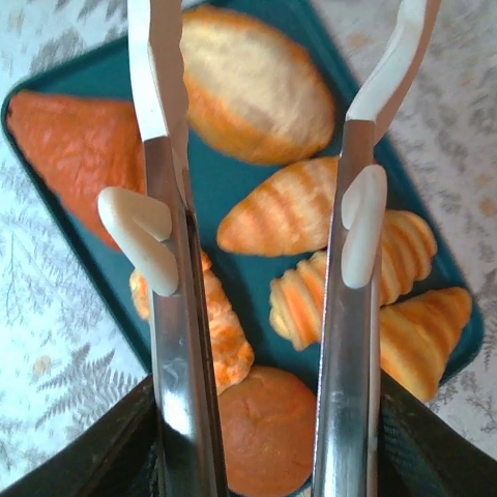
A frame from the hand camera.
Reading the image from its top edge downward, does the golden-orange bread @ (283, 217) come after the round bun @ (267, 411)?
=> No
Say someone nudges the tray @ (99, 72) straight toward the middle of the picture. Would it slide right or left?
=> Right
